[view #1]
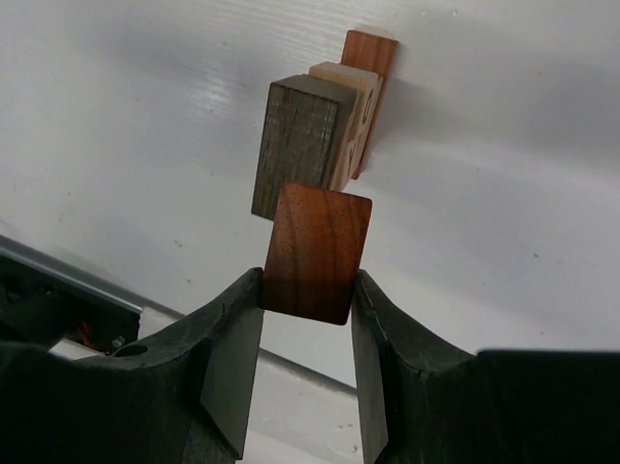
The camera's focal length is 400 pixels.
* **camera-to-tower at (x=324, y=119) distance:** 154 millimetres
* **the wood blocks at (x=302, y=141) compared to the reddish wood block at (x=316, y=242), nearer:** the reddish wood block
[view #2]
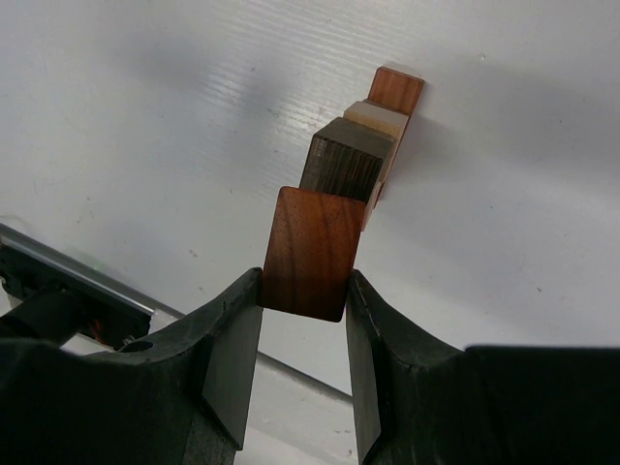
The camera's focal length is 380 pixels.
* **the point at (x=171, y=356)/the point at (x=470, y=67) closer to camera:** the point at (x=171, y=356)
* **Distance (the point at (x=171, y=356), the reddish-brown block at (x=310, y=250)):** 69 millimetres
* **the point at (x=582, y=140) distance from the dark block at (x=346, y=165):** 167 millimetres
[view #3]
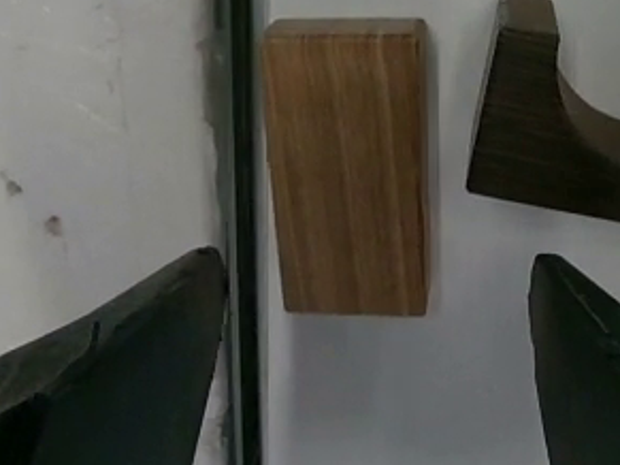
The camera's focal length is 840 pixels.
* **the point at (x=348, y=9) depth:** 160 millimetres
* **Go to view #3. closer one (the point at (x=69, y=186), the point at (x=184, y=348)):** the point at (x=184, y=348)
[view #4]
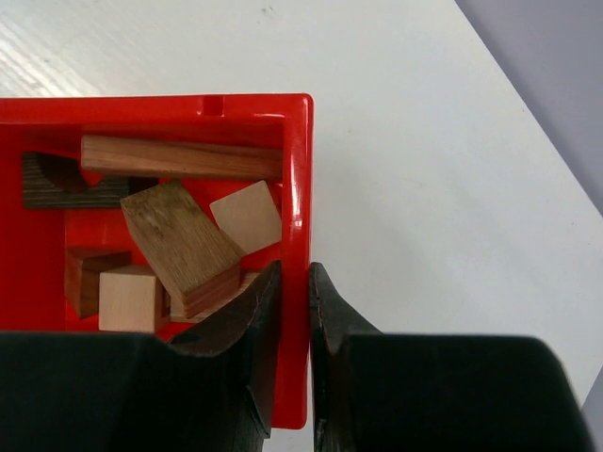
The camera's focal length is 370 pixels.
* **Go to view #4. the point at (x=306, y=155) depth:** 132 millimetres
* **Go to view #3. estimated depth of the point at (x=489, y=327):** 186 millimetres
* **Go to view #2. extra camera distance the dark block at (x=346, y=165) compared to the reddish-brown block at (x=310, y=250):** 21 millimetres
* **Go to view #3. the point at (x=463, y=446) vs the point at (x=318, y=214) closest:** the point at (x=318, y=214)
